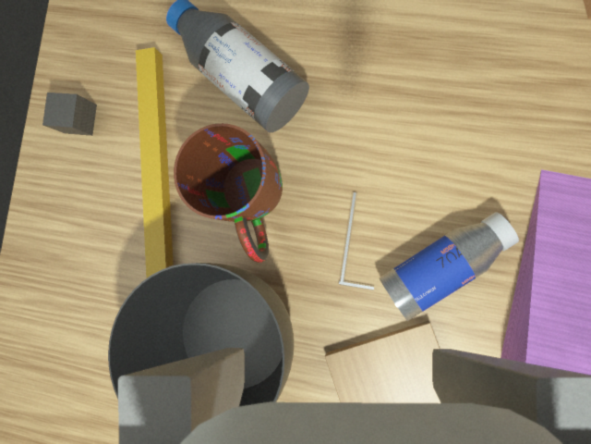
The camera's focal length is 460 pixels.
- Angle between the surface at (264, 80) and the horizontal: 3 deg
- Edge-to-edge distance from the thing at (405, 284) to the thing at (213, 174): 0.10 metres
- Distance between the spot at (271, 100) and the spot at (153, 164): 0.14 metres
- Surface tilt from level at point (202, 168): 87 deg
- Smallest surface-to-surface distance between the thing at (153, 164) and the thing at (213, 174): 0.05 metres
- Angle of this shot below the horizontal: 79 deg
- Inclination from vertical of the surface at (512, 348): 0 deg
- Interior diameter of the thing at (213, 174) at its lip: 0.07 metres
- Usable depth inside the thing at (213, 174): 0.09 metres
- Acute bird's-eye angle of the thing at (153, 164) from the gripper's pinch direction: 86 deg
